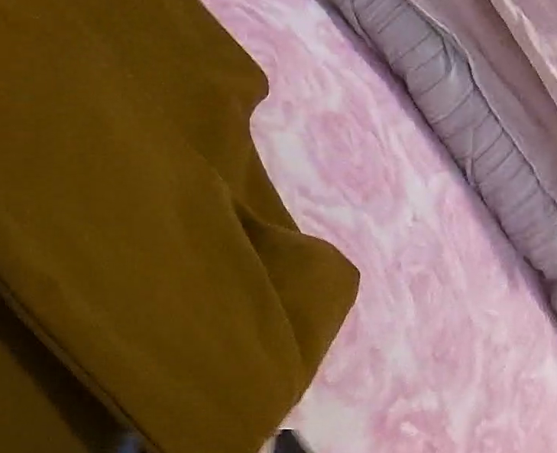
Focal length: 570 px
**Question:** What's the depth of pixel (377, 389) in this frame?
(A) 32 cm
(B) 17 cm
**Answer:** (A) 32 cm

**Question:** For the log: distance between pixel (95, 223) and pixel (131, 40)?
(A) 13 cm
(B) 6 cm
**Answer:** (A) 13 cm

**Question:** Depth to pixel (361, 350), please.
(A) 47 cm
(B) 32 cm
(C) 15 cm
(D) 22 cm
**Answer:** (B) 32 cm

